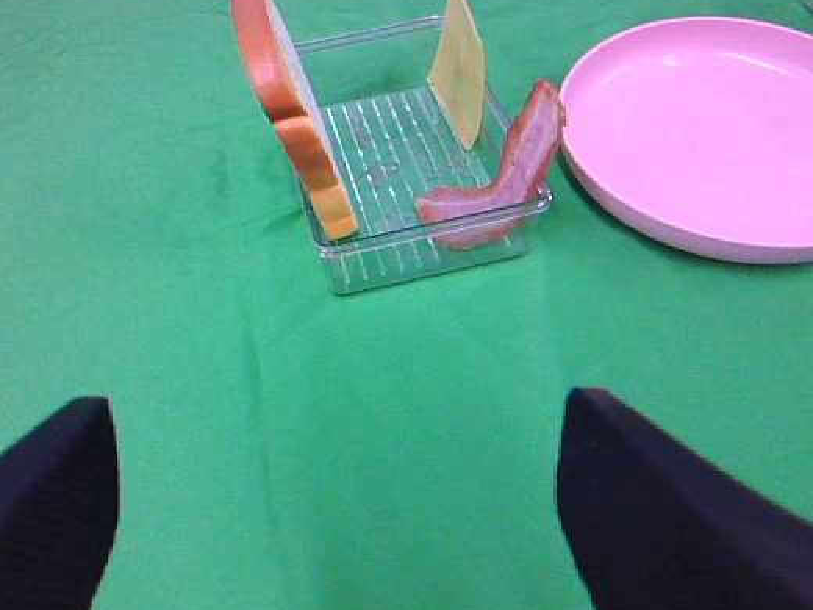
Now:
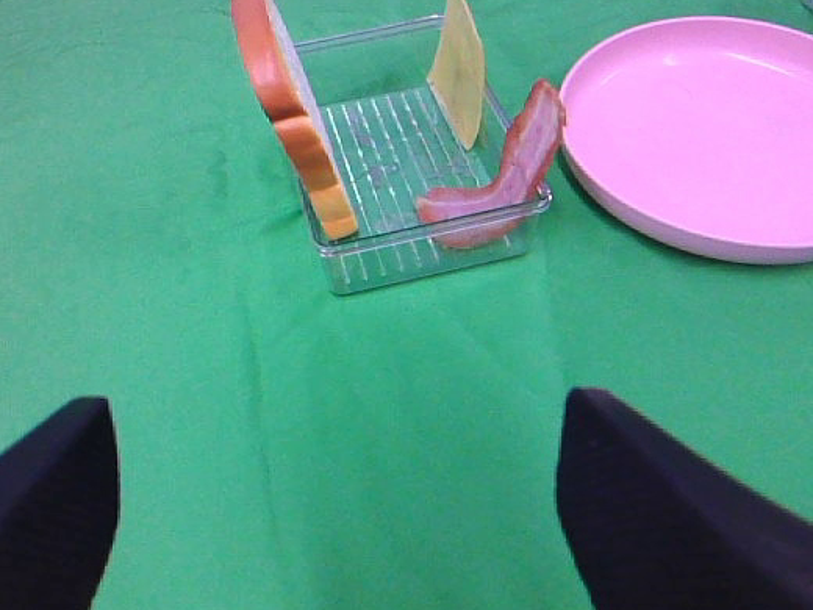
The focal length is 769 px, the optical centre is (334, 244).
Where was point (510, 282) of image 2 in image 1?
[510, 281]
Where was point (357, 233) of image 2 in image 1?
[357, 233]
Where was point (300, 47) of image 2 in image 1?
[301, 47]
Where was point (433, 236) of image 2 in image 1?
[433, 236]
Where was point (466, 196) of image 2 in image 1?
[466, 196]
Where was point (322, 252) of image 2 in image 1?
[323, 252]
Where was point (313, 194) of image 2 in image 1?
[313, 194]
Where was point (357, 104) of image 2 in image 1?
[357, 104]
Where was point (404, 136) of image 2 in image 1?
[404, 136]
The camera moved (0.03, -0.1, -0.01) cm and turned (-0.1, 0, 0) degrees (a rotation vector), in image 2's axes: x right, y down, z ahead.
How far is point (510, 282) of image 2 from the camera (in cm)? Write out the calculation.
In image 1: (510, 281)
Lens distortion: small
With the camera's turn undone = (510, 281) rotated by (0.1, 0, 0) degrees = (510, 280)
Disparity in y = 280 - 282 = -2 px, too small to triangulate
Depth ~ 44.2 cm
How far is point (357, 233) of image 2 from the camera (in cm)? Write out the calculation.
In image 1: (357, 233)
Lens distortion: small
With the camera's turn undone = (357, 233) rotated by (0.1, 0, 0) degrees = (357, 232)
Disparity in y = 232 - 233 = -1 px, too small to triangulate
Depth ~ 46.7 cm
